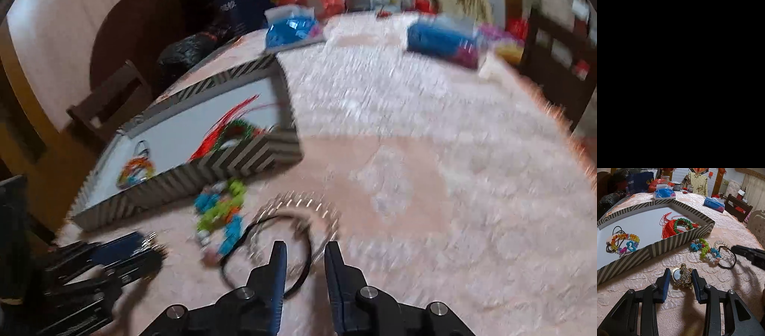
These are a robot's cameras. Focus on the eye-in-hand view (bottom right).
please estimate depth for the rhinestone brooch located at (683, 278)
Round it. Approximately 0.11 m
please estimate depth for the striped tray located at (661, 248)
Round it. Approximately 0.13 m
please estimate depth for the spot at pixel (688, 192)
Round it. Approximately 0.70 m
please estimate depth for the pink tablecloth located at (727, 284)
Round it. Approximately 0.12 m
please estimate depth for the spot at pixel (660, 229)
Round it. Approximately 0.19 m
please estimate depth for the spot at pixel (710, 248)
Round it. Approximately 0.17 m
